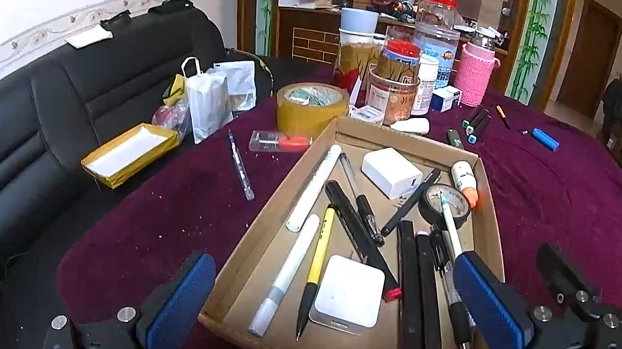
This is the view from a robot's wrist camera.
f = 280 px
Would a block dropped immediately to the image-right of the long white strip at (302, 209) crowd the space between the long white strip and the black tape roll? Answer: Yes
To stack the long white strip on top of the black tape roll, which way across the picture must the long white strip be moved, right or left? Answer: Right
